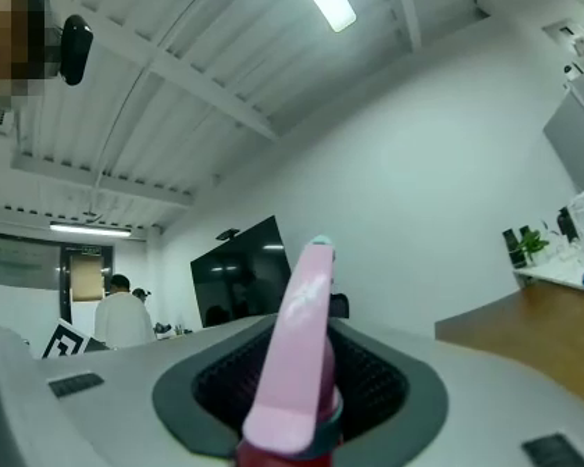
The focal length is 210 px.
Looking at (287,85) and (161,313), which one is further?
(161,313)

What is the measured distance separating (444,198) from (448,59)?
1227 mm

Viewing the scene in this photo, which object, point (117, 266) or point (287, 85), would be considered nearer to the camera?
point (287, 85)

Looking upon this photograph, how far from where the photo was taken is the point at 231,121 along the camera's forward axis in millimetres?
1962

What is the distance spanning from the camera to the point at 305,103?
1942 millimetres

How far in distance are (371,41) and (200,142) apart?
79.40 inches

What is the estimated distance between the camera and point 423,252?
4.221ft

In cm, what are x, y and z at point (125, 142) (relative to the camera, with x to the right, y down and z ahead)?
(-174.2, -90.2, 173.8)

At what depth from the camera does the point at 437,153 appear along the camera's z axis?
123.5 centimetres

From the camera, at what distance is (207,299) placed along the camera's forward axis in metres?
1.894

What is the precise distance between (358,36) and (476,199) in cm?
162.0

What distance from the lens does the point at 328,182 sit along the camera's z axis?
1.743m

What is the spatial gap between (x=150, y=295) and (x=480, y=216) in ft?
14.453

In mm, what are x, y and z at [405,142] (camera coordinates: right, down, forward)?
(861, -682, 1373)

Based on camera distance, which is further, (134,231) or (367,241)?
(134,231)

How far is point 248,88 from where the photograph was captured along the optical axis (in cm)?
162.9

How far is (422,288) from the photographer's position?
1279 millimetres

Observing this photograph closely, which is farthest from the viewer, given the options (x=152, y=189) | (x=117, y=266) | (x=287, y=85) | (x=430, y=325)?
(x=117, y=266)

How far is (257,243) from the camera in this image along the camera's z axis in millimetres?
1601

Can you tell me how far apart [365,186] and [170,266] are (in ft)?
10.893

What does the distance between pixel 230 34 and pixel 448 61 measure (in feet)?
5.775

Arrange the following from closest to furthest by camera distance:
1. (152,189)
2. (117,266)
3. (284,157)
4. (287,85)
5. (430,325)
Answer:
(430,325) < (287,85) < (284,157) < (152,189) < (117,266)

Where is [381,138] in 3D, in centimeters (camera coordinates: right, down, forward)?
(71.6, -75.4, 148.3)
